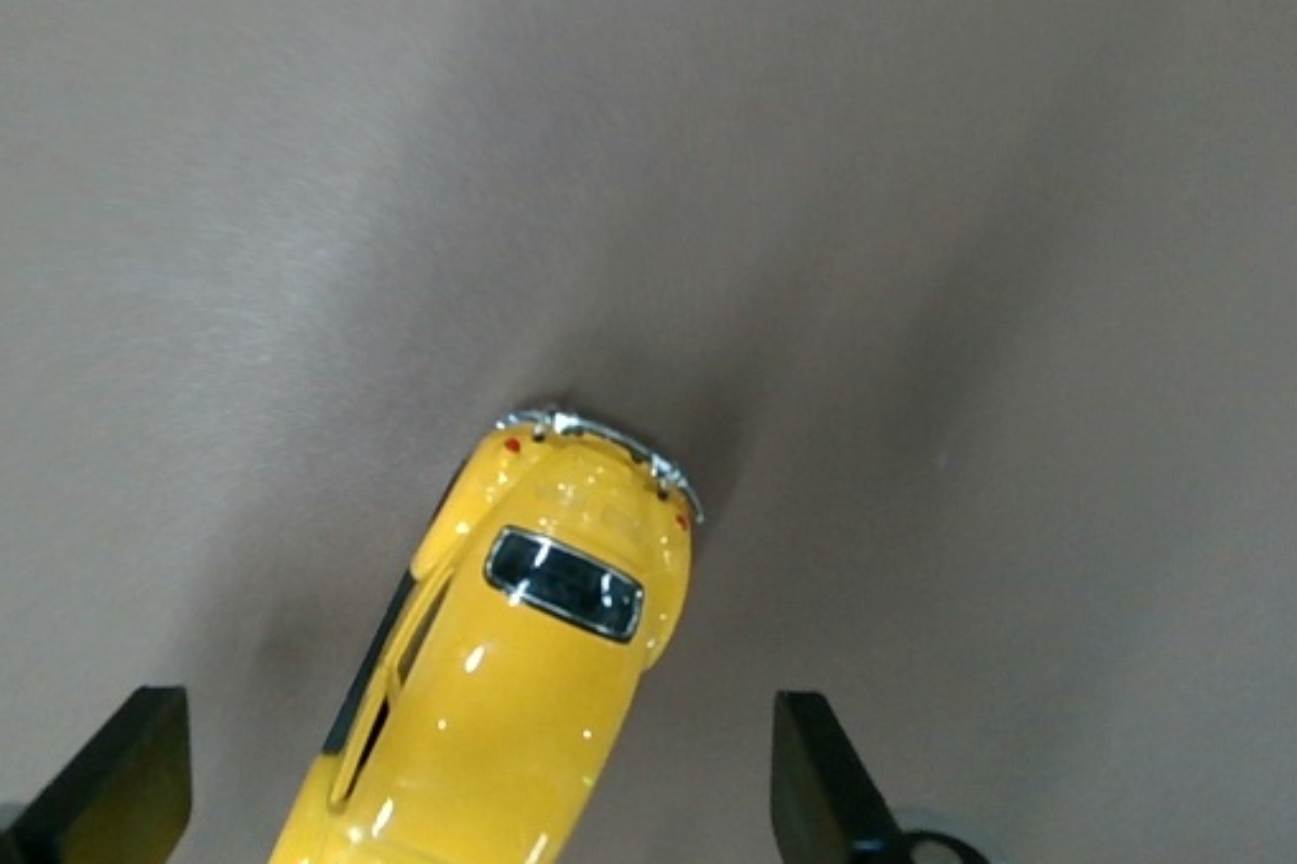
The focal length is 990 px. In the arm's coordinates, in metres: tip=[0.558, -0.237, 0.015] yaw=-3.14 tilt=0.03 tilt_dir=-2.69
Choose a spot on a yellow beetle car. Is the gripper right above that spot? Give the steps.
Yellow beetle car: pixel (505, 725)
Going straight down, the gripper lands at: (486, 713)
Error right in the picture ≈ 0.004 m
Error up in the picture ≈ 0.007 m
Picture right, in the arm's axes = (cos(yaw), sin(yaw)) = (cos(-3.14), sin(-3.14)) = (-1.000, -0.002)
Picture up, in the arm's axes = (-sin(yaw), cos(yaw)) = (0.002, -1.000)
Move = error right × picture right + error up × picture up = 0.004 × (-1.000, -0.002) + 0.007 × (0.002, -1.000) = (-0.004, -0.007) m
New position = tip + move = (0.558, -0.237) + (-0.004, -0.007) = (0.554, -0.244) m
Length of the move = √((-0.004)² + (-0.007)²) = 0.008 m
Lined up (within 0.02 m)? 0.008 < 0.02, so yes
